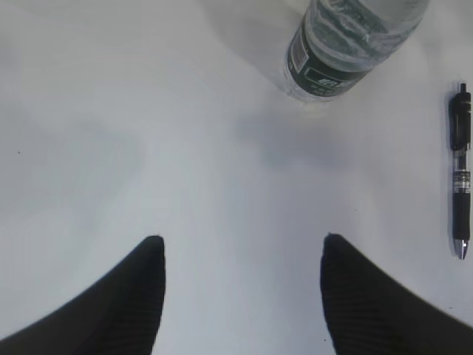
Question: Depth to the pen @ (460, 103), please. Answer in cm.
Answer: 29.4

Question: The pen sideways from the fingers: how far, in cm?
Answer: right 17.6

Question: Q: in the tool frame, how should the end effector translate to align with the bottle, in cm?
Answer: right 5.4, then up 6.7

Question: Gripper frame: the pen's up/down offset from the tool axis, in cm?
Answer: up 1.3

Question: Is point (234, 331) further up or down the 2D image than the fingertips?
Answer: down

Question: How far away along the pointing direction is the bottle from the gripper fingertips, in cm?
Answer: 10.3

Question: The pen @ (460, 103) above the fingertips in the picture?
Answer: yes

